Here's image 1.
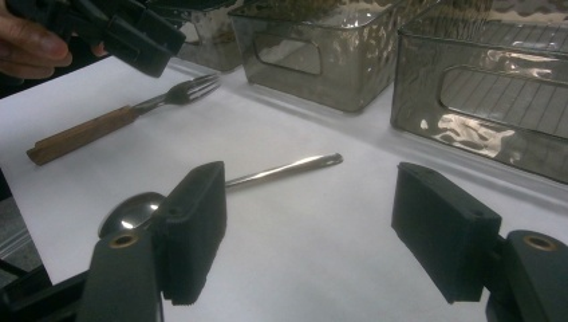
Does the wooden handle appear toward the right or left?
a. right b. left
b.
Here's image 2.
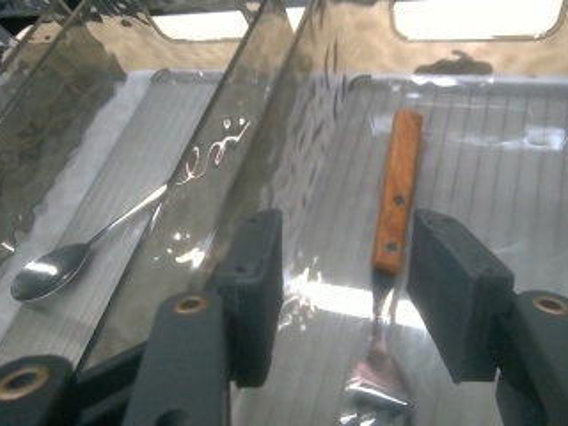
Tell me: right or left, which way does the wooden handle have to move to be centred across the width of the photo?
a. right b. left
b.
